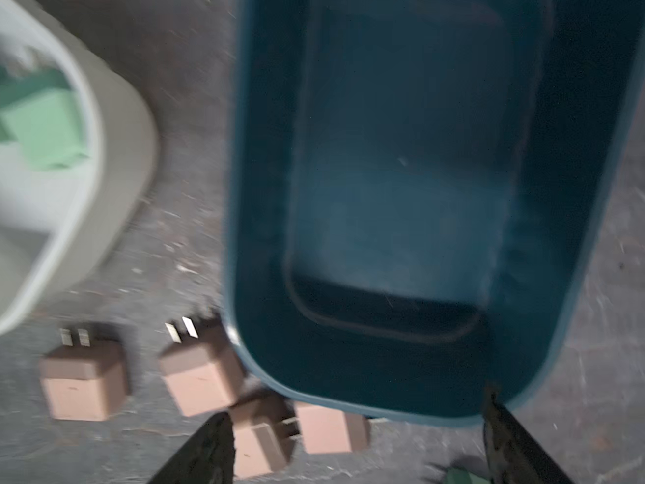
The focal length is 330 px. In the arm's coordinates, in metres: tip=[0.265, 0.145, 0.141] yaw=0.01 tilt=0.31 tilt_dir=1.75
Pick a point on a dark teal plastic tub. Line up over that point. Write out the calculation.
Dark teal plastic tub: at (401, 171)
Spot straight below the gripper: (367, 301)
Error right in the picture: about 0.021 m
Error up in the picture: about 0.080 m
Picture right, in the arm's axes = (cos(yaw), sin(yaw)) = (cos(0.01), sin(0.01)) = (1.000, 0.010)
Picture up, in the arm's axes = (-sin(yaw), cos(yaw)) = (-0.010, 1.000)
Move = error right * picture right + error up * picture up = 0.021 * (1.000, 0.010) + 0.080 * (-0.010, 1.000) = (0.020, 0.080) m
Target = tip + move = (0.265, 0.145) + (0.020, 0.080) = (0.285, 0.225) m
Distance to move = sqrt(0.020^2 + 0.080^2) = 0.082 m
Lined up before moving (within 0.02 m)? 0.082 >= 0.02, so no
